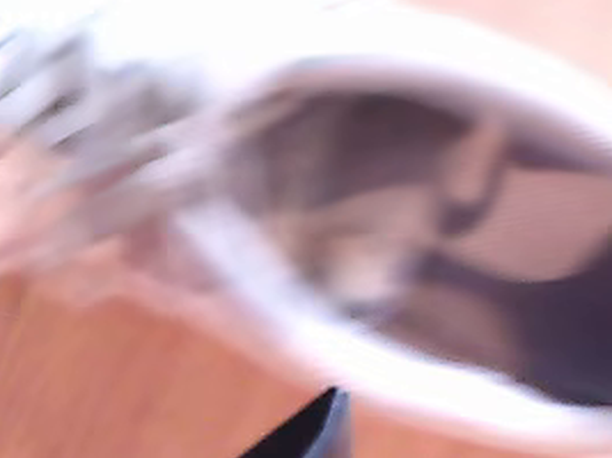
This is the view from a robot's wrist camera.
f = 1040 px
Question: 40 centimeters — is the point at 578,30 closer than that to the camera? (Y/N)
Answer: Y

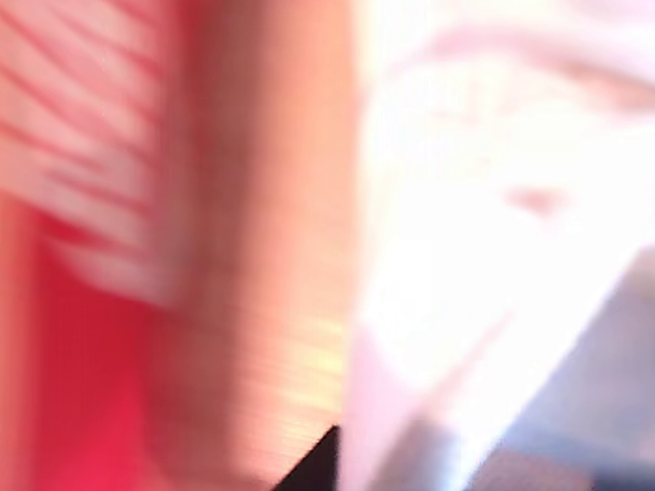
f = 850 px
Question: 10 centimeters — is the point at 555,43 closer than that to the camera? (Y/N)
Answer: N

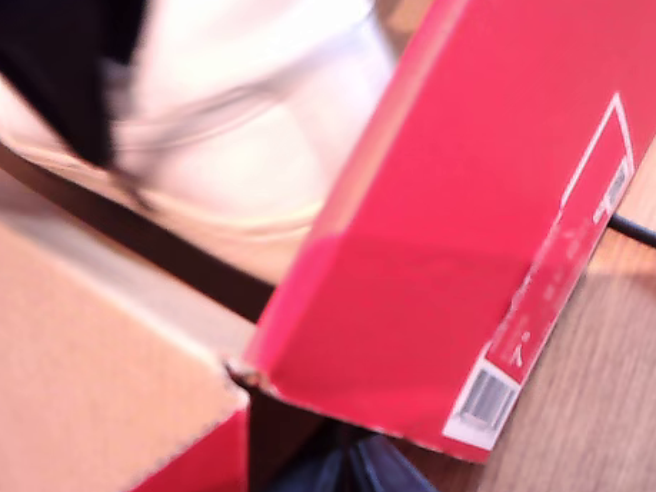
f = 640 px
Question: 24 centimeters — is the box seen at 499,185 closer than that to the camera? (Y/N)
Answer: Y

